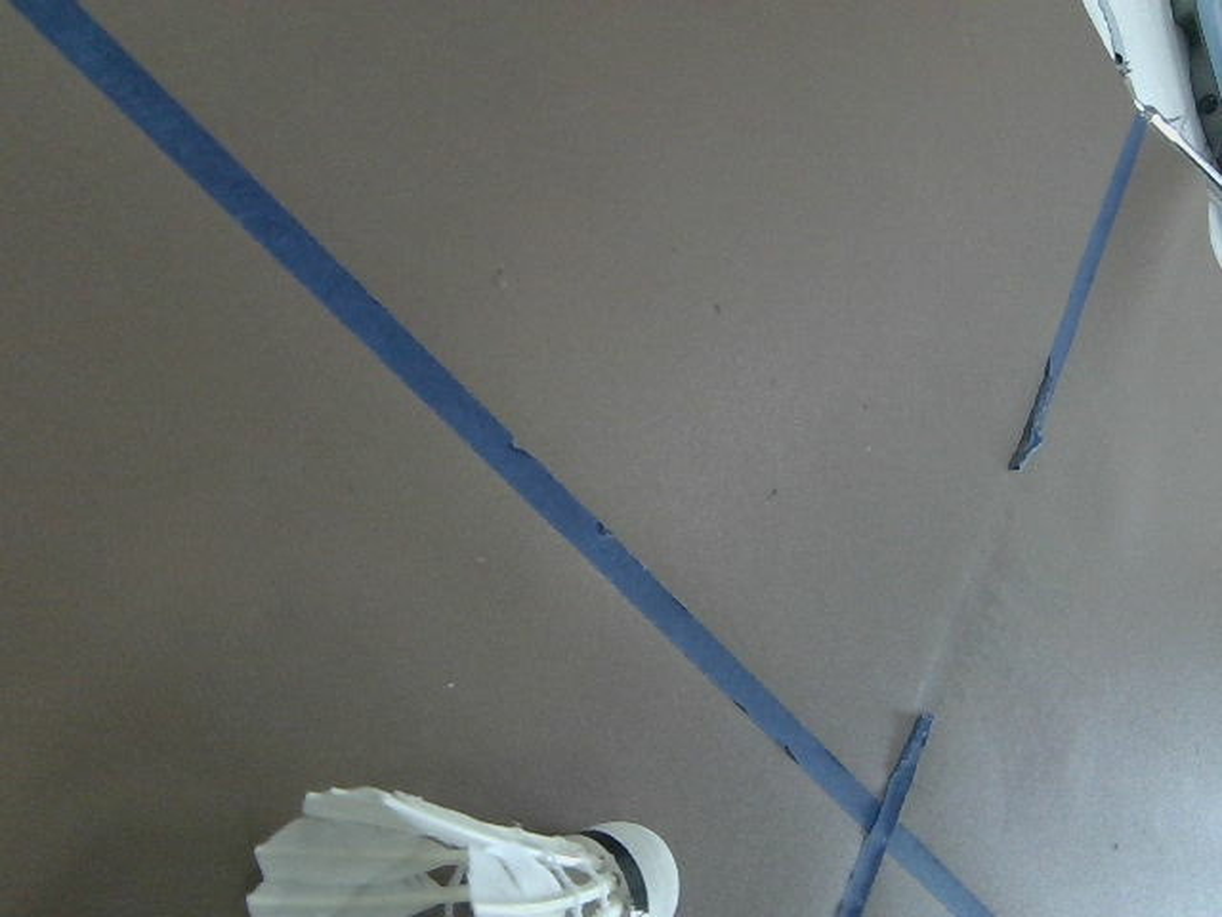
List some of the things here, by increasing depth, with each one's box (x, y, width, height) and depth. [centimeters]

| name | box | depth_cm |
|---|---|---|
| blue tape strip | [11, 0, 978, 917] | 17.7 |
| blue tape strip | [838, 713, 96, 204] | 28.1 |
| blue tape strip | [1008, 115, 140, 355] | 43.8 |

